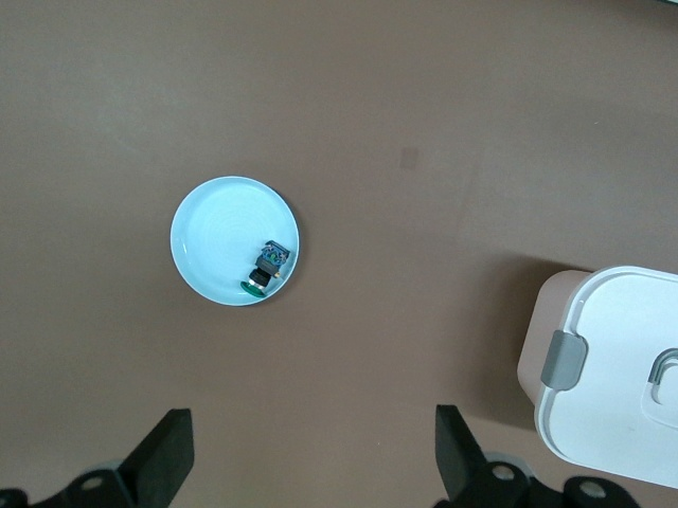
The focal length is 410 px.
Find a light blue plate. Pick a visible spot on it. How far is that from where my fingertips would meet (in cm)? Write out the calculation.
Where the fingertips would meet: at (316, 413), depth ≈ 16.4 cm
Light blue plate: at (229, 216), depth ≈ 59.3 cm
Ahead = object depth - fingertip depth = 59.3 - 16.4 = 42.9 cm
Right of the fingertips ≈ -15.3 cm
Down from the fingertips ≈ -12.3 cm
Straight-line distance = √(ahead² + right² + down²) = √(42.9² + (-15.3)² + (-12.3)²) = 47.2 cm
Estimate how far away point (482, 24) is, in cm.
55.3
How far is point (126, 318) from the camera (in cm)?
61.9
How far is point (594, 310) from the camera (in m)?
0.441
